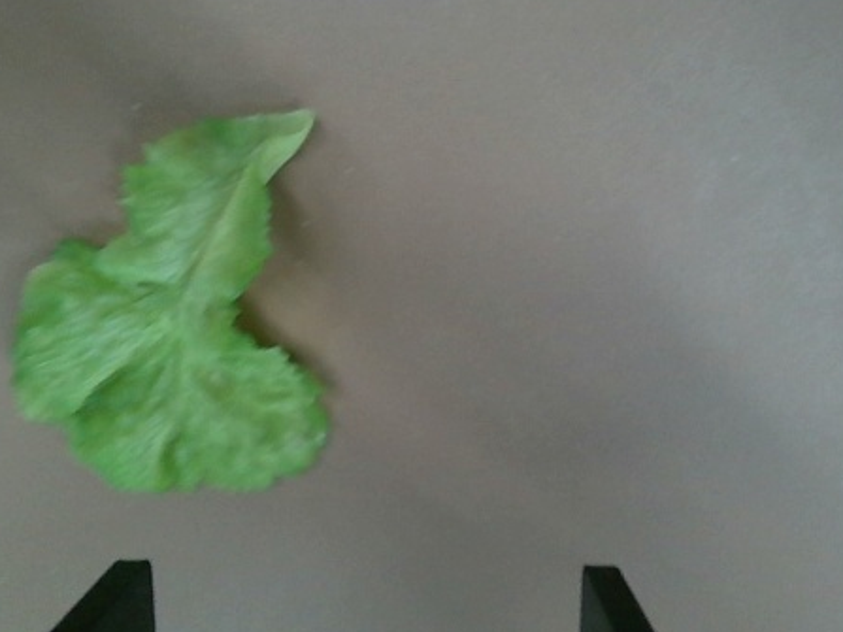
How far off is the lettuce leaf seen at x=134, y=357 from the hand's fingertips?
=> 15.1 centimeters
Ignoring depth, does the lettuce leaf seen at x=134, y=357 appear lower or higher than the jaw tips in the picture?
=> higher
